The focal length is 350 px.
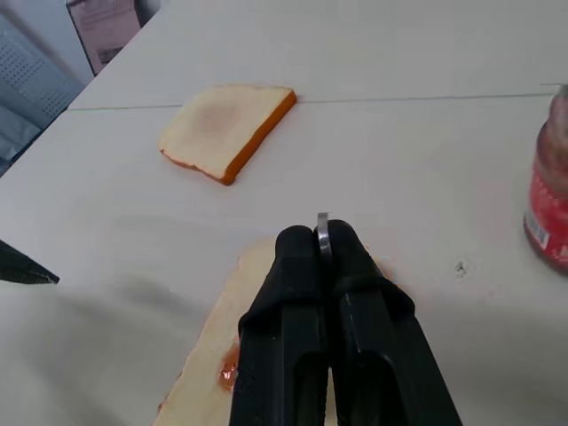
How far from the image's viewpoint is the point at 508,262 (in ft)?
0.58

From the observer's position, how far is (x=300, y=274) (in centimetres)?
7.1

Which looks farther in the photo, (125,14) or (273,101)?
(125,14)

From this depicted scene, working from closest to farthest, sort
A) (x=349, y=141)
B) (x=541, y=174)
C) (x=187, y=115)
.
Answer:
(x=541, y=174)
(x=349, y=141)
(x=187, y=115)

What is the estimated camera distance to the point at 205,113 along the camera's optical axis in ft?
1.23

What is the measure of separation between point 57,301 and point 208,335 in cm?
18.6

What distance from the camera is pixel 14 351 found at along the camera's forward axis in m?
0.30

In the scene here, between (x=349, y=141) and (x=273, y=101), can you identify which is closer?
(x=349, y=141)

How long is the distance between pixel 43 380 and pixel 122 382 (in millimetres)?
86

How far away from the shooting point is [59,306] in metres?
0.31

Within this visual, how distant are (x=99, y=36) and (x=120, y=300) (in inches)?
42.73

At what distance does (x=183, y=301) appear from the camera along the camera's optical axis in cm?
25.3

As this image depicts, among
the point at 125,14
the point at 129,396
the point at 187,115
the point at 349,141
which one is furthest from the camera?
the point at 125,14

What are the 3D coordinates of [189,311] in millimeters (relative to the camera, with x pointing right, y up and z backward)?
(-64, -69, -245)

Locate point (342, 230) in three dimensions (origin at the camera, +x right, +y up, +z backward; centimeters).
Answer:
(1.6, -0.4, -9.0)

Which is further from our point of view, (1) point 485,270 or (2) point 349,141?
(2) point 349,141

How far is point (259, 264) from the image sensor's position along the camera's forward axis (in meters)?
0.24

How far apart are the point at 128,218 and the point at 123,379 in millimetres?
161

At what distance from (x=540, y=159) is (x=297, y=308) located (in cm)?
13.5

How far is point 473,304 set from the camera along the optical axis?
0.570ft

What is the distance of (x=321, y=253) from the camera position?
83mm

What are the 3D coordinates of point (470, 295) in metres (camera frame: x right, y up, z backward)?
(0.096, -0.041, -0.177)

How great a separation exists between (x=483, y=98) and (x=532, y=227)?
0.12 m
